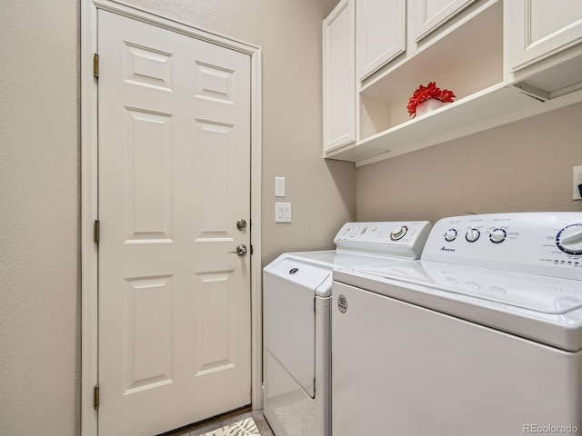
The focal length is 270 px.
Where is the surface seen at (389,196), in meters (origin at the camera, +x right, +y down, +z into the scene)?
(0.64, -0.14, 1.71)

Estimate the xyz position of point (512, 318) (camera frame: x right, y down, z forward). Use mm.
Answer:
(385, 175, 461)

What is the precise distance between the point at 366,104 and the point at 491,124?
2.06 ft

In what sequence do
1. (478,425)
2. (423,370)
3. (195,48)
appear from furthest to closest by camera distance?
(195,48) > (423,370) > (478,425)

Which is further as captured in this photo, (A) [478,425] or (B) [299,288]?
(B) [299,288]

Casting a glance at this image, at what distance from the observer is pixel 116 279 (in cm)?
128

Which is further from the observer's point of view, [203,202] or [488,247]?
[203,202]

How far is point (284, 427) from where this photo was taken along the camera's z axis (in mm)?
1221

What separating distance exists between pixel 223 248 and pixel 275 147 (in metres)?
0.70

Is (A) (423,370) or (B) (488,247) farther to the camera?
(B) (488,247)

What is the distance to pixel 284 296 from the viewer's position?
1230 millimetres

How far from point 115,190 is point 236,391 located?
1272 mm

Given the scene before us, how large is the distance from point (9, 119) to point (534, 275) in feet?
6.32

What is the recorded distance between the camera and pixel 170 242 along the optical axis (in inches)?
54.7

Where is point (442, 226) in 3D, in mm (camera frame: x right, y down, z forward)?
(624, 36, 1094)

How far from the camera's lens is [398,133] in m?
1.37

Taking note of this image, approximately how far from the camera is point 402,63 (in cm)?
124

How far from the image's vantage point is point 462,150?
1319 mm

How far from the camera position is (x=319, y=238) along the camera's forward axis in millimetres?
1798

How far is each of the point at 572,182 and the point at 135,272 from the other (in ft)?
6.19

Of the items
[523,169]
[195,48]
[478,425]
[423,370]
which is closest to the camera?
[478,425]

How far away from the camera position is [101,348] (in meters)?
1.25

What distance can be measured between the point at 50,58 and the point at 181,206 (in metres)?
0.83
